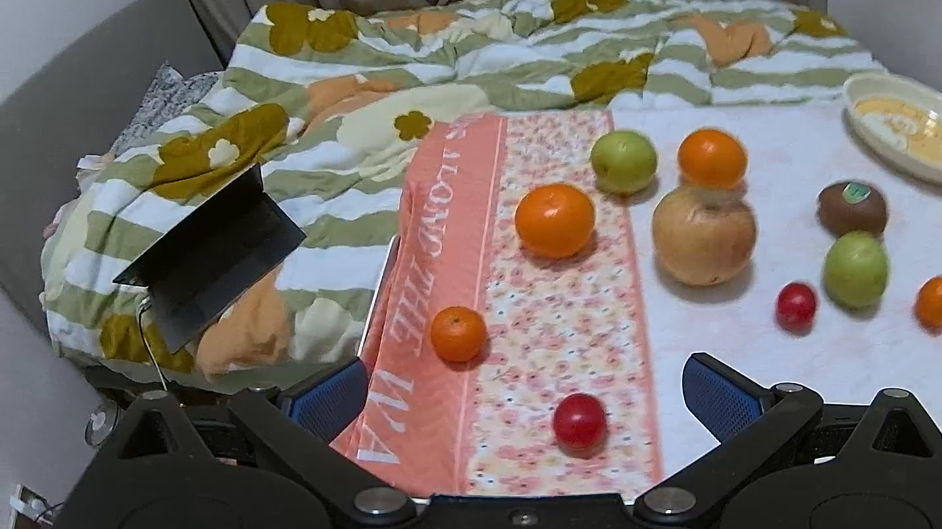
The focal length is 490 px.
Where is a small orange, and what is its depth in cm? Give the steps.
Pixel: (553, 215)
Endpoints: (515, 225), (595, 217)
Span in the image = sqrt((595 - 515)^2 + (225 - 217)^2) = 80 px
Physical span ≈ 5.7 cm
Distance from the camera = focal length * physical span / span in the image = 490 * 5.7 / 80 = 34.9 cm
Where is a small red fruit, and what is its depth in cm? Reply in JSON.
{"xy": [798, 301], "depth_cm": 28.3}
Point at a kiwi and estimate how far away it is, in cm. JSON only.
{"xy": [849, 204], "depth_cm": 31.9}
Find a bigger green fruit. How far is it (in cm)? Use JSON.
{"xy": [856, 260], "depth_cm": 27.3}
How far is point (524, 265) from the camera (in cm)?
36.4
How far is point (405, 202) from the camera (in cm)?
39.7
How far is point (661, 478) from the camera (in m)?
0.24
